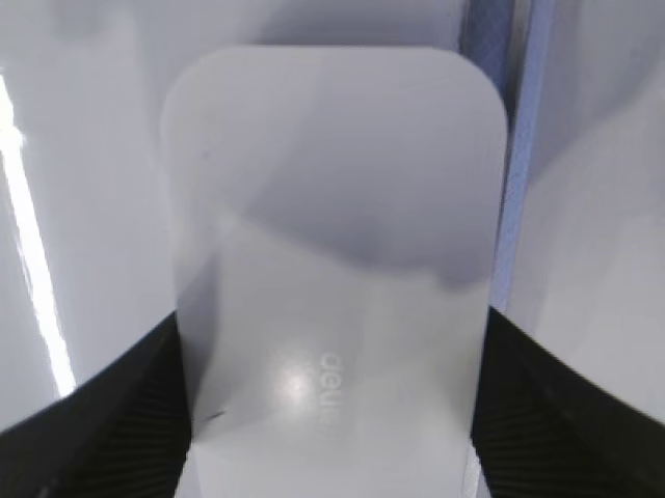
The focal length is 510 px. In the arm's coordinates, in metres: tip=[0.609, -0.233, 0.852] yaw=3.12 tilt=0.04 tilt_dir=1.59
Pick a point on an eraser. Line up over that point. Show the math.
Eraser: at (333, 208)
Going straight down, the gripper lands at: (329, 336)
Error right in the picture ~ 0.000 m
Error up in the picture ~ 0.040 m
Picture right, in the arm's axes = (cos(yaw), sin(yaw)) = (cos(3.12), sin(3.12)) = (-1.000, 0.022)
Picture up, in the arm's axes = (-sin(yaw), cos(yaw)) = (-0.022, -1.000)
Move = error right * picture right + error up * picture up = 0.000 * (-1.000, 0.022) + 0.040 * (-0.022, -1.000) = (-0.001, -0.040) m
Target = tip + move = (0.609, -0.233) + (-0.001, -0.040) = (0.608, -0.273) m
Distance to move = sqrt((-0.001)**2 + (-0.040)**2) = 0.040 m
Lined up before the move (within 0.02 m)? 0.040 >= 0.02, so no
